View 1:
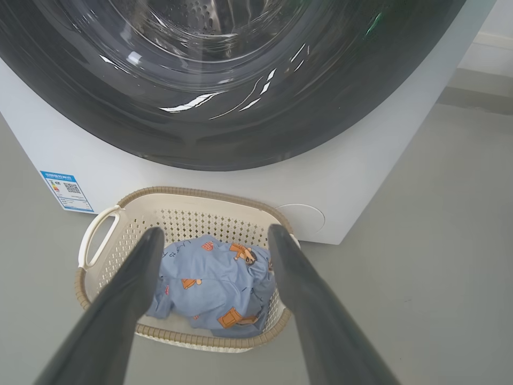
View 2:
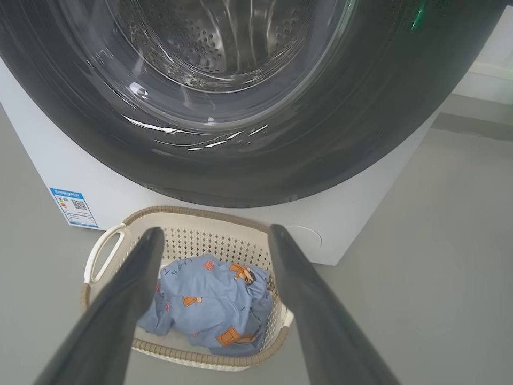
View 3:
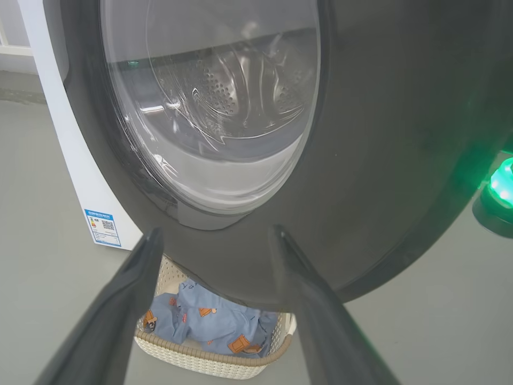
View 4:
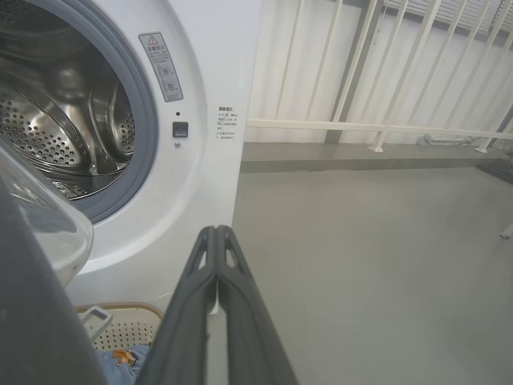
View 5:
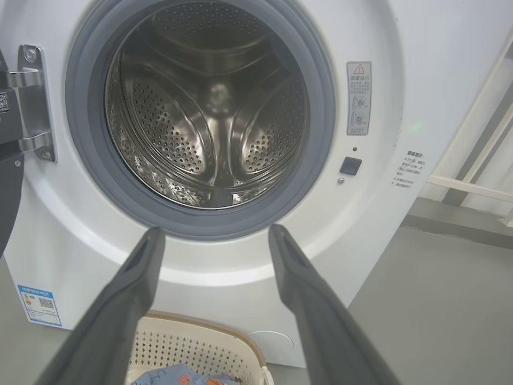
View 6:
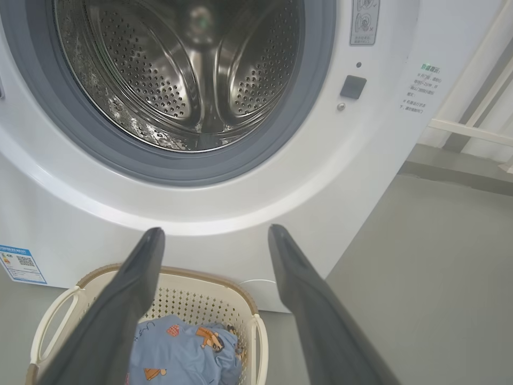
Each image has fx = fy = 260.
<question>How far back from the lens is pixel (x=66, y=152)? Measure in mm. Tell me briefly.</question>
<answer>Measured from the camera, pixel (x=66, y=152) is 297 mm away.</answer>
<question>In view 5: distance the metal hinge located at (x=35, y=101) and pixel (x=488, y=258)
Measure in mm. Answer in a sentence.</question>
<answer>Measured in 3D, the distance from the metal hinge located at (x=35, y=101) to pixel (x=488, y=258) is 1594 mm.</answer>
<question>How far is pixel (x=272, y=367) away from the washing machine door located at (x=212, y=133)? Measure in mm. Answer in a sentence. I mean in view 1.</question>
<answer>The distance separating pixel (x=272, y=367) and the washing machine door located at (x=212, y=133) is roughly 346 mm.</answer>
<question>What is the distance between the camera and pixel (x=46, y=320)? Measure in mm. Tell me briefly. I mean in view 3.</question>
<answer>Looking through the camera, pixel (x=46, y=320) is about 454 mm away.</answer>
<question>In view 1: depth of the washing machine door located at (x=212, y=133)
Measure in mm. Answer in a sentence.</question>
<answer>Relative to the camera, the washing machine door located at (x=212, y=133) sits at a depth of 312 mm.</answer>
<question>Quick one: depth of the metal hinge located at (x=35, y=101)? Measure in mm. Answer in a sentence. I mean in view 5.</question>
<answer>Looking through the camera, the metal hinge located at (x=35, y=101) is about 263 mm away.</answer>
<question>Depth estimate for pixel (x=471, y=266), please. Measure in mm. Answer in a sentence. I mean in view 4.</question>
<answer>Judging by eye, pixel (x=471, y=266) is 945 mm from the camera.</answer>
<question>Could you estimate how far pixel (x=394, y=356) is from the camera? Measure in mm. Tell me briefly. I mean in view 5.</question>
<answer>The camera is separated from pixel (x=394, y=356) by 645 mm.</answer>
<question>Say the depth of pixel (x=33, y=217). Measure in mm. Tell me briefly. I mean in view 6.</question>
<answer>From the lens, pixel (x=33, y=217) is about 331 mm away.</answer>
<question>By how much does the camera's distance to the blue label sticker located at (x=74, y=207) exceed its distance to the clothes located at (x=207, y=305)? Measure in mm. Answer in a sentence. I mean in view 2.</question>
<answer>How much farther the blue label sticker located at (x=74, y=207) is than the clothes located at (x=207, y=305) from the camera: 106 mm.</answer>
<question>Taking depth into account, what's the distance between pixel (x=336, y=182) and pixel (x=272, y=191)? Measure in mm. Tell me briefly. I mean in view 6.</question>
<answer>Straight-line distance, pixel (x=336, y=182) to pixel (x=272, y=191): 80 mm.</answer>
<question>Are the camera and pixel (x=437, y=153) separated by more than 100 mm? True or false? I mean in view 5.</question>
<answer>true</answer>
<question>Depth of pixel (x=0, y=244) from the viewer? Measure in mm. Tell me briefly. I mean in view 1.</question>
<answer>The depth of pixel (x=0, y=244) is 450 mm.</answer>
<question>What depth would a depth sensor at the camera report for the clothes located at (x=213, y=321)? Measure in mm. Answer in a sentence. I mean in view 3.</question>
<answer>Measured from the camera, the clothes located at (x=213, y=321) are 423 mm away.</answer>
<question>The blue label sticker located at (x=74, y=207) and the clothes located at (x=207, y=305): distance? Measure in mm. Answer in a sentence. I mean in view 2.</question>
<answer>The vector from the blue label sticker located at (x=74, y=207) to the clothes located at (x=207, y=305) has a length of 328 mm.</answer>
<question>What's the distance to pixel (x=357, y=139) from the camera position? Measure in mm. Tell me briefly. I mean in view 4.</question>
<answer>Pixel (x=357, y=139) has a depth from the camera of 1682 mm.</answer>
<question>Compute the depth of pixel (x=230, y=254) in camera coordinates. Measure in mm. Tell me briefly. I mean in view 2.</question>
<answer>Along the camera's viewing axis, pixel (x=230, y=254) is 490 mm out.</answer>
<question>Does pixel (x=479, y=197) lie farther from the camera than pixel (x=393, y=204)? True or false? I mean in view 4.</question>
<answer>true</answer>
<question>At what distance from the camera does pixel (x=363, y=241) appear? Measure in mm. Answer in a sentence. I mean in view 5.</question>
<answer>The estimated depth of pixel (x=363, y=241) from the camera is 384 mm.</answer>
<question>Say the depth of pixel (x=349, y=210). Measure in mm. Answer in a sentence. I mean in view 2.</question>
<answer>Relative to the camera, pixel (x=349, y=210) sits at a depth of 435 mm.</answer>
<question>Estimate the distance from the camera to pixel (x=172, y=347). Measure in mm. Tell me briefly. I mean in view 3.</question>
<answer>Along the camera's viewing axis, pixel (x=172, y=347) is 356 mm out.</answer>
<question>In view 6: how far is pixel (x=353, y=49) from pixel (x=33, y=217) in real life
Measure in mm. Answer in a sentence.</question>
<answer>In the real scene, pixel (x=33, y=217) and pixel (x=353, y=49) are separated by 445 mm, point to point.</answer>
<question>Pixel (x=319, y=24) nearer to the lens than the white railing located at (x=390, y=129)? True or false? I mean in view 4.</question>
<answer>true</answer>
